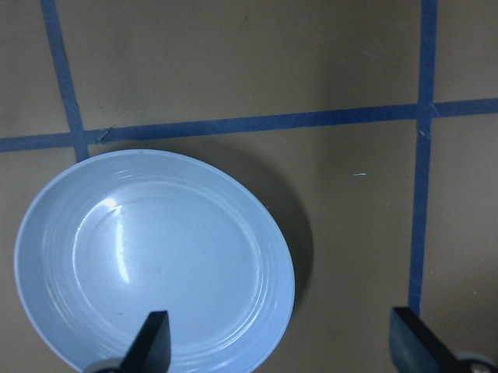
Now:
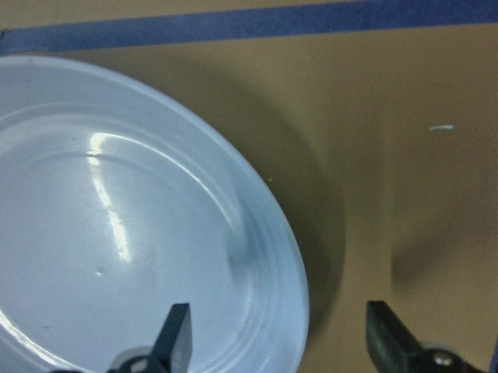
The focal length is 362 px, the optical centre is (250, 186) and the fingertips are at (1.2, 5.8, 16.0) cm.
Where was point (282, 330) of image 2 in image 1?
[278, 300]
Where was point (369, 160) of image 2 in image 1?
[323, 193]
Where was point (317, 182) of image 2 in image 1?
[295, 207]
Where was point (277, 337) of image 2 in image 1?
[275, 305]
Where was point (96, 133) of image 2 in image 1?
[165, 185]
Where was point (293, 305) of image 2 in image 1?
[285, 281]
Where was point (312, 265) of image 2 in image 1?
[295, 256]
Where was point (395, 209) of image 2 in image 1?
[340, 220]
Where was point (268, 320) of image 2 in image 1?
[269, 294]
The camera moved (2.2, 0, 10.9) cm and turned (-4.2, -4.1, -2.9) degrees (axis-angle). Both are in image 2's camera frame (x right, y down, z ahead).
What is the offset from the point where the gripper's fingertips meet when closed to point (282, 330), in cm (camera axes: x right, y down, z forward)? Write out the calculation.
Match in image 1: (278, 300)
Lens distortion: small
With the camera's turn undone = (278, 300) rotated by (4.2, 4.1, 2.9) degrees = (298, 274)
Disparity in y = 274 − 330 = -56 px
Pixels from centre = 274 − 186 = 88 px
Depth = (focal length × move down − pixels from centre × move ahead) / disparity = (362 × 0 − 88 × 10.9) / (-56) = (0 − 959.2) / (-56) = -959.2 / (-56) = 17.1 cm
Right of the camera = (x − centre x) × depth / focal length = (282 − 250) × 17.1 / 362 = 1.5 cm
Down from the camera = (y − centre y) × depth / focal length = (330 − 186) × 17.1 / 362 = 6.8 cm
From the fingertips = (right, down, depth) − fingertips = (1.5, 6.8, 17.1) − (1.2, 5.8, 16.0) = (0.3, 1.0, 1.1) cm
Is that point where the fingertips would close? maybe
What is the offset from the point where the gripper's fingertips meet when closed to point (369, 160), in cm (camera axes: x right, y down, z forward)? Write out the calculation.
Match in image 1: (323, 193)
Lens distortion: small, but there's too little parallax to triangulate reliably
Depth by eye ≈ 14.5 cm
Right of the camera = (x − centre x) × depth / focal length = (369 − 250) × 14.5 / 362 = 4.8 cm
Down from the camera = (y − centre y) × depth / focal length = (160 − 186) × 14.5 / 362 = -1.0 cm
From the fingertips = (right, down, depth) − fingertips = (4.8, -1.0, 14.5) − (1.2, 5.8, 16.0) = (3.6, -6.8, -1.5) cm
Is that point where the fingertips would close? no
